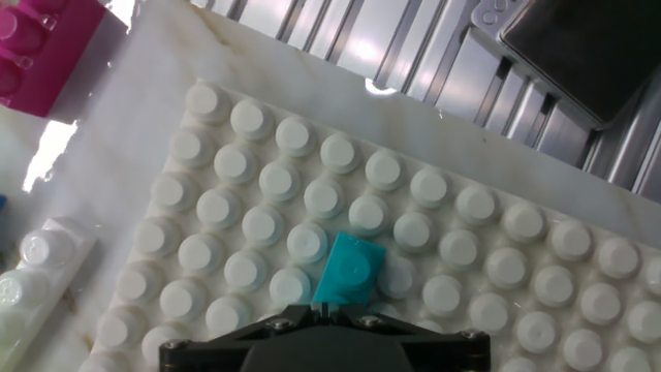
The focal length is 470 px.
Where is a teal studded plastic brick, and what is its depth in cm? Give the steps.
Position in the image: (354, 262)
Endpoints: (326, 266), (373, 283)
Size in pixels = sqrt((373 - 326)^2 + (283 - 266)^2) = 50 px
Real size ≈ 3.0 cm
Distance from the camera = focal length * real size / size in pixels = 470 * 3.0 / 50 = 28.2 cm
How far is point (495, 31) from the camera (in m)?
0.339
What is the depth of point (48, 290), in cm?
32.5
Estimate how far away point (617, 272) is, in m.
0.299
